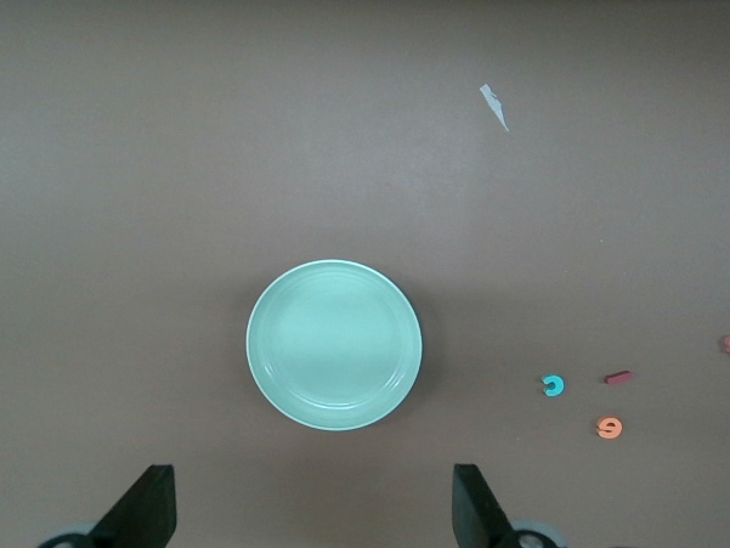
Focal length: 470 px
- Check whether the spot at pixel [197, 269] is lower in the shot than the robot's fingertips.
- No.
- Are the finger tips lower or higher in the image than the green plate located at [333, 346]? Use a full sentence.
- The finger tips are lower in the image.
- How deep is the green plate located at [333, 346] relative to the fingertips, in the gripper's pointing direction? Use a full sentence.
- Depth-wise, along the approach, the green plate located at [333, 346] lies in front of the fingers by 38.2 centimeters.
